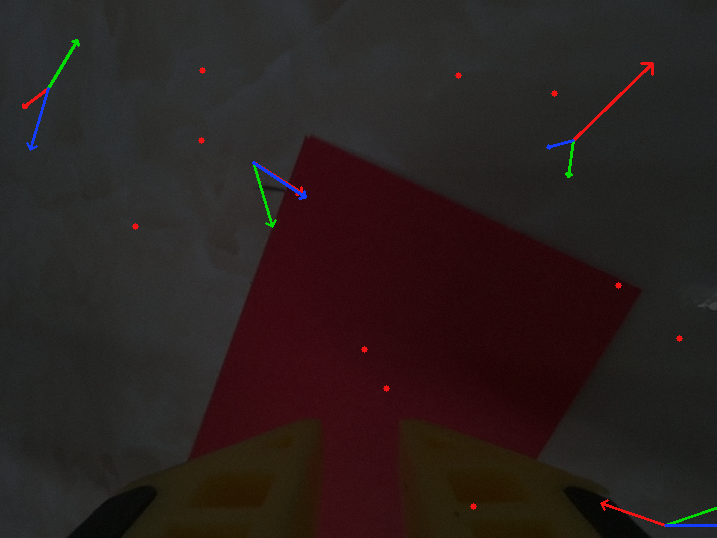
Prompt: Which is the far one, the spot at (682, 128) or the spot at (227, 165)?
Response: the spot at (227, 165)

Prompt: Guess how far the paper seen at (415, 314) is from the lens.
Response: 11.9 cm

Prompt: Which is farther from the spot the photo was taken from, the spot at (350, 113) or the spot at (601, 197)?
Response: the spot at (350, 113)

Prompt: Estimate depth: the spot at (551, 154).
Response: 10.2 cm

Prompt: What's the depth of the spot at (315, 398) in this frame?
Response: 13.5 cm

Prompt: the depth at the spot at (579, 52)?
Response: 9.8 cm

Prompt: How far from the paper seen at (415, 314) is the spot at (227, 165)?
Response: 7.9 cm

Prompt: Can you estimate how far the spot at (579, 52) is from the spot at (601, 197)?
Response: 3.3 cm

